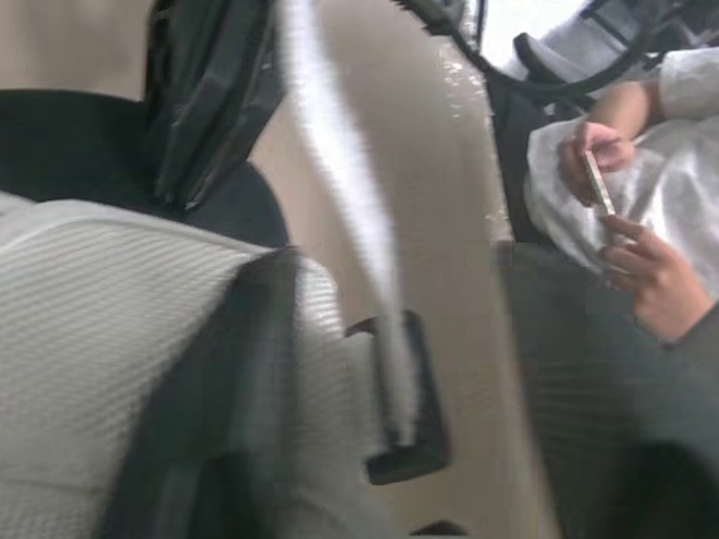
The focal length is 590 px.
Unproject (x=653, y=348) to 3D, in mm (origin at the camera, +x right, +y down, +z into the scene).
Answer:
(33, 9, 66)

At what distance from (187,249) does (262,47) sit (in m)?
0.054

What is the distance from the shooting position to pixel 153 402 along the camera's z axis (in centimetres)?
6.6

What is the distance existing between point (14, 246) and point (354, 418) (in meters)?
0.056

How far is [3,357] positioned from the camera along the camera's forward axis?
74mm

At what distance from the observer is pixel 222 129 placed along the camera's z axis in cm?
12.5

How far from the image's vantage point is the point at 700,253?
29.83 inches

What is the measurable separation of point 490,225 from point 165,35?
18.0cm

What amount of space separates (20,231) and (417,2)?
128 millimetres

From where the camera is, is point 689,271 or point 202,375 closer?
point 202,375

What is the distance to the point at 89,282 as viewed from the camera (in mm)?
84

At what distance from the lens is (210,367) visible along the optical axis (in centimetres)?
6.8

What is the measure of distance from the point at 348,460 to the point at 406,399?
14 mm

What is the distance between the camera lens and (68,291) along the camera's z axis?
0.268 feet

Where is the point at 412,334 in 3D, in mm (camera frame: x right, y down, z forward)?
(8, 10, 93)

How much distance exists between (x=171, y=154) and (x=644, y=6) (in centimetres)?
15.0

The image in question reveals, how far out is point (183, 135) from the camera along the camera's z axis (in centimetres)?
12.2

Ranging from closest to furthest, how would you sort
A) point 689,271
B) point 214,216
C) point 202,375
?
point 202,375, point 214,216, point 689,271

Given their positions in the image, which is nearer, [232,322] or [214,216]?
[232,322]

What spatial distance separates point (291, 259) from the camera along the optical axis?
0.285 ft

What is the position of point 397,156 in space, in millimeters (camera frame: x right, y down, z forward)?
(16, -48, 250)

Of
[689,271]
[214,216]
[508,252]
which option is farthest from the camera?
[689,271]

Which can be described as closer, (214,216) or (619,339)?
(619,339)
